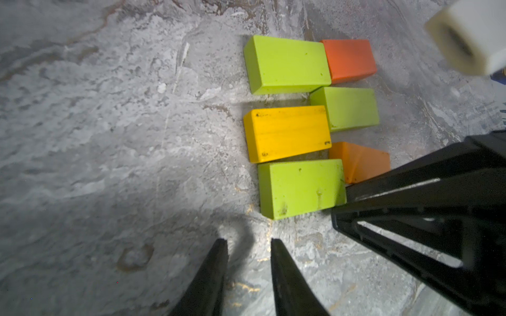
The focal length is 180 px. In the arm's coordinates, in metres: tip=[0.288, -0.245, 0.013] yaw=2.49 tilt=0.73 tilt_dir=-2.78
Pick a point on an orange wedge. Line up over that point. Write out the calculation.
Orange wedge: at (359, 161)
Where the gripper would land: (245, 245)
Error right in the image ≈ 0.080 m
Error up in the image ≈ 0.046 m
Image right, in the arm's axes = (cos(yaw), sin(yaw)) = (cos(2.49), sin(2.49)) = (-0.795, 0.606)
Image up, in the arm's axes = (-sin(yaw), cos(yaw)) = (-0.606, -0.795)
Move = error right × image right + error up × image up = 0.080 × (-0.795, 0.606) + 0.046 × (-0.606, -0.795) = (-0.091, 0.012) m
Target = tip + move = (0.288, -0.245) + (-0.091, 0.012) = (0.197, -0.233) m
Length of the move = √((-0.091)² + 0.012²) = 0.092 m
Lined up to begin with (within 0.02 m)? 0.092 ≥ 0.02, so no
